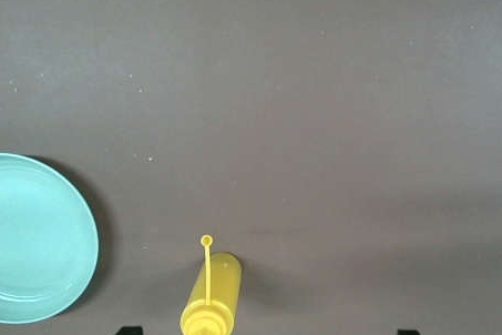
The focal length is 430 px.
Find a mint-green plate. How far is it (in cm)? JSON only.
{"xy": [20, 225], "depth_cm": 49.4}
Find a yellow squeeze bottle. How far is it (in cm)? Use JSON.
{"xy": [207, 314], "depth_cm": 37.4}
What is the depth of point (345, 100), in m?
0.49
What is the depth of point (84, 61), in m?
0.47
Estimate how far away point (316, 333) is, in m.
0.54
